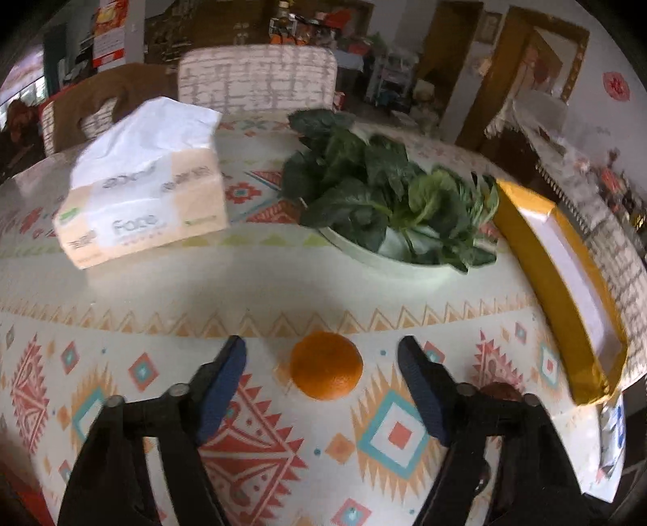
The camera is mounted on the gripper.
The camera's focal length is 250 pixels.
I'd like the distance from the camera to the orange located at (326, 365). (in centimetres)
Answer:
Approx. 10.4cm.
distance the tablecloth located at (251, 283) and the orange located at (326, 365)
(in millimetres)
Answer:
Approx. 79mm.
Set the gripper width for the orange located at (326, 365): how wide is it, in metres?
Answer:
Approx. 0.034m.
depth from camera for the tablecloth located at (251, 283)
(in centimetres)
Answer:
Approx. 15.7cm.
